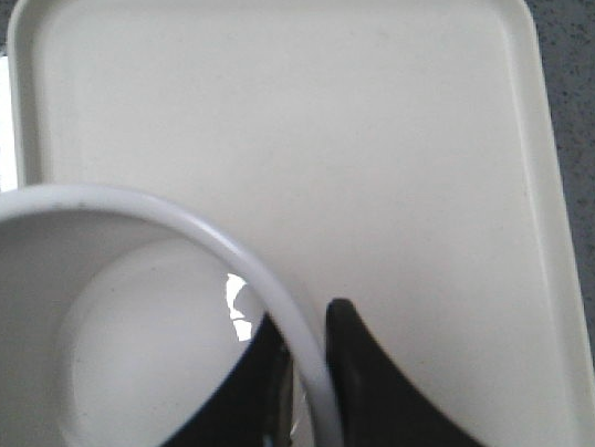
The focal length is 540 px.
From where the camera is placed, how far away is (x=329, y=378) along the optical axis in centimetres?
8.4

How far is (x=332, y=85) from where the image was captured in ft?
0.764

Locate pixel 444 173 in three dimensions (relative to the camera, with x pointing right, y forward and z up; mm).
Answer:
(65, 240, 22)

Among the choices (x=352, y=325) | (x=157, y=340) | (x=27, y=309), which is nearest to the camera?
(x=352, y=325)

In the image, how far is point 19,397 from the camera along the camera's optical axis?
147 mm

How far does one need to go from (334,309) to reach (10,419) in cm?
9.3

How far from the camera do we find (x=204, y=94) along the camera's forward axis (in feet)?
0.727

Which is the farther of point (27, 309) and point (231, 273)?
point (231, 273)

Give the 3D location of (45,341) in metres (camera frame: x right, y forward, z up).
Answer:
(-0.070, 0.155, -0.032)

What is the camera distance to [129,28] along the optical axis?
217 mm

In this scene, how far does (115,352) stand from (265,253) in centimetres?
7.6

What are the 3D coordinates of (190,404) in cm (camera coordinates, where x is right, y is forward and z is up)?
(-3.1, 16.5, -5.3)

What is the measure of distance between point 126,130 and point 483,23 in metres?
0.167

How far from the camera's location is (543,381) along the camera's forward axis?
0.792 ft

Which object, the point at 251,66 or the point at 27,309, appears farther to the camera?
the point at 251,66

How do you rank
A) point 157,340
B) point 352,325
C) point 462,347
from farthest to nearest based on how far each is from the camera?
point 462,347
point 157,340
point 352,325

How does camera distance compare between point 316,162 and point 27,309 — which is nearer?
point 27,309

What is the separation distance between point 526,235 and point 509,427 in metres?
0.083

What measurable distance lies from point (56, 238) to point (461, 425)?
0.182 meters

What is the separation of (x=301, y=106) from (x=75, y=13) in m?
0.095

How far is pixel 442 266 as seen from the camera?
23.7 centimetres

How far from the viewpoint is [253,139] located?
225mm

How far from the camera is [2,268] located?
126mm
